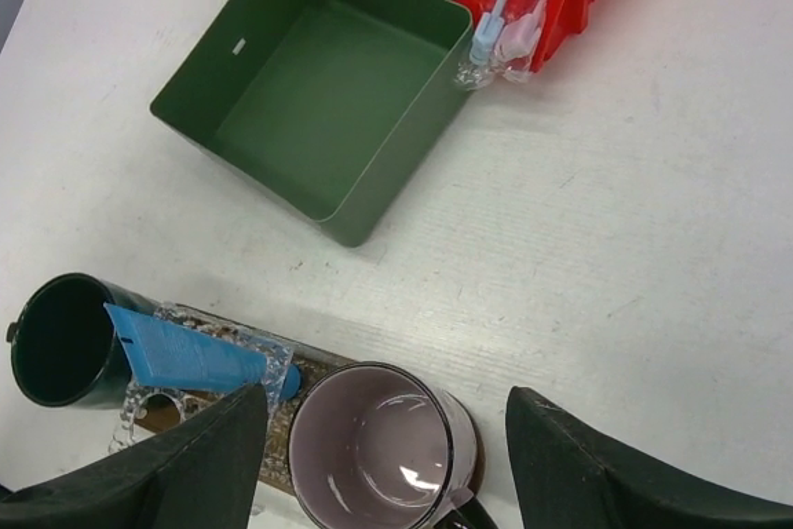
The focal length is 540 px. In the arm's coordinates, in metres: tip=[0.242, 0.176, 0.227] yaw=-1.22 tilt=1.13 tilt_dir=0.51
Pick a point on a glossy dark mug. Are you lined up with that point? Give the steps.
Glossy dark mug: pixel (380, 444)
Where the gripper would land if lowered straight down: (499, 434)
Offset right in the image ~ -0.072 m
Offset up in the image ~ -0.007 m
Image right, in the arm's axes = (cos(yaw), sin(yaw)) = (cos(-1.22), sin(-1.22)) = (0.344, -0.939)
Image up, in the arm's axes = (-sin(yaw), cos(yaw)) = (0.939, 0.344)
Move = offset right * image right + offset up * image up = -0.072 * (0.344, -0.939) + (-0.007) * (0.939, 0.344) = (-0.031, 0.065) m
New position = tip + move = (0.242, 0.176) + (-0.031, 0.065) = (0.211, 0.241) m
Distance to move = sqrt((-0.031)**2 + 0.065**2) = 0.072 m
Lined up (within 0.02 m)? 0.072 >= 0.02, so no
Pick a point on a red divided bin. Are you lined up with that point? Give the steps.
Red divided bin: pixel (558, 30)
Where the gripper would land if lowered straight down: (499, 434)
Offset right in the image ~ 0.059 m
Offset up in the image ~ 0.282 m
Image right, in the arm's axes = (cos(yaw), sin(yaw)) = (cos(-1.22), sin(-1.22)) = (0.344, -0.939)
Image up, in the arm's axes = (-sin(yaw), cos(yaw)) = (0.939, 0.344)
Move = offset right * image right + offset up * image up = 0.059 * (0.344, -0.939) + 0.282 * (0.939, 0.344) = (0.285, 0.042) m
New position = tip + move = (0.242, 0.176) + (0.285, 0.042) = (0.527, 0.218) m
Distance to move = sqrt(0.285**2 + 0.042**2) = 0.288 m
Lined up (within 0.02 m)? 0.288 >= 0.02, so no
